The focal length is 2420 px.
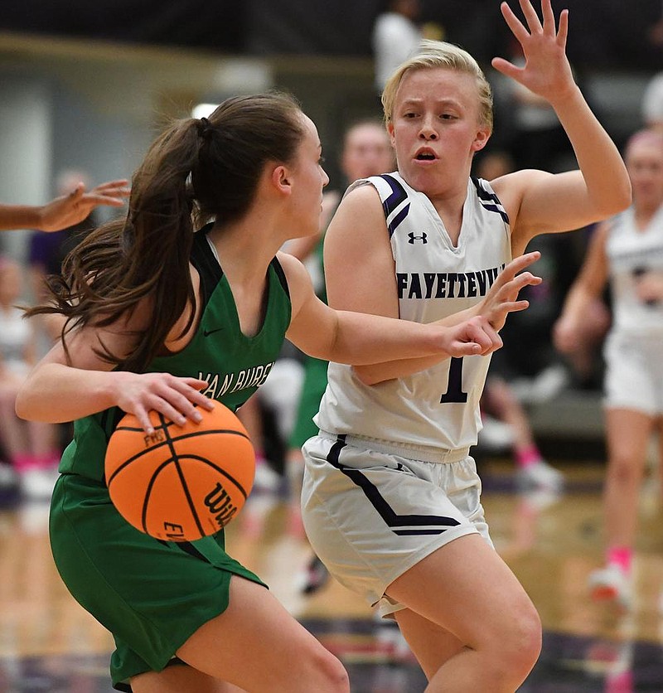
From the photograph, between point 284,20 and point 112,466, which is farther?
point 284,20

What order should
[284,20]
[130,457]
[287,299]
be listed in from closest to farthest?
[130,457]
[287,299]
[284,20]

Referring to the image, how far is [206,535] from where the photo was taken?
4.98 m

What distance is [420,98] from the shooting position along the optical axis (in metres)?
6.20

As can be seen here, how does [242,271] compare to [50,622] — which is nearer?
[242,271]

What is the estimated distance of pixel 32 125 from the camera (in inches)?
1025

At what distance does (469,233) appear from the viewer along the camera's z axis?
6.30 m

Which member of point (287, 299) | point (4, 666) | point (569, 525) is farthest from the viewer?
point (569, 525)

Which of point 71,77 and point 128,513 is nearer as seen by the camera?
point 128,513

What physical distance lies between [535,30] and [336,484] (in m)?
1.24

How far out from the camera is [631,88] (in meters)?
25.0

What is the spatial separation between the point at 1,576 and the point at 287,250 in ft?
7.75

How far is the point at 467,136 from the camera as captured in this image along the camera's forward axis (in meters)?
6.25

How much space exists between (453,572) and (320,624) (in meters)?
5.12

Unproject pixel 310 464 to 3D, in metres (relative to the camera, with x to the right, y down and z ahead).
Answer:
(-0.05, 0.31, 6.27)

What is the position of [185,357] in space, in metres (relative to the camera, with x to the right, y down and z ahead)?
(-0.32, 0.02, 5.30)

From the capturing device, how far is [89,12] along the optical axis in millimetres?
21859

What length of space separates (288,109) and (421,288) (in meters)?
0.72

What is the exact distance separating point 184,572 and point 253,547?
895 cm

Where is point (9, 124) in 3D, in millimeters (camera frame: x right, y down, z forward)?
(-3431, -2362, 25812)

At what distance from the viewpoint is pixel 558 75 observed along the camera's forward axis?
6.05m

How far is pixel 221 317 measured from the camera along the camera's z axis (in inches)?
211

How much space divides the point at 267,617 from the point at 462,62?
68.1 inches
